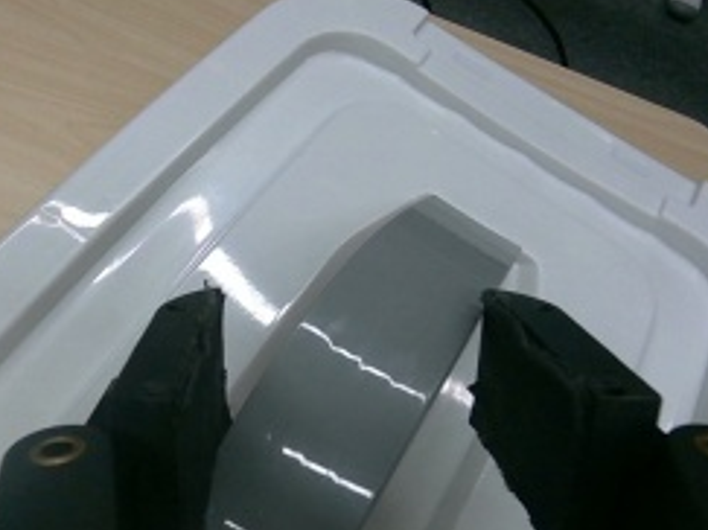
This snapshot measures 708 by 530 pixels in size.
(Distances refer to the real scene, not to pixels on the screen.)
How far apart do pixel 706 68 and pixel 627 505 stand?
161.1 cm

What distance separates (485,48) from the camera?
39.2cm

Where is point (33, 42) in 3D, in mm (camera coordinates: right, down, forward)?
(-163, -114, 313)

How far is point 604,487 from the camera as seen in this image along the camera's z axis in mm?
76

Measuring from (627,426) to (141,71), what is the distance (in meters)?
0.31

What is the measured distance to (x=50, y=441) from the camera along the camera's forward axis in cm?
6.6

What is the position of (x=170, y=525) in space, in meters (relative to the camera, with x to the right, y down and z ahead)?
(-0.021, 0.030, 0.071)

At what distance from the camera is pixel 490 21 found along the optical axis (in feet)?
4.46

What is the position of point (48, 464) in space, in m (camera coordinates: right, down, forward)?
(-0.032, 0.021, 0.062)

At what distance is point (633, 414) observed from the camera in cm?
7.4

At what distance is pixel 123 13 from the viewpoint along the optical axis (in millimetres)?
338

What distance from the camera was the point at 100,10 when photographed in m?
0.34

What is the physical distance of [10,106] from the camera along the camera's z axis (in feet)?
0.96

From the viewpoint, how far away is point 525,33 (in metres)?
1.37

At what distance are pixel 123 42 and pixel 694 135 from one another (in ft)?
1.10

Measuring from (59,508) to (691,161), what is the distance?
414 mm
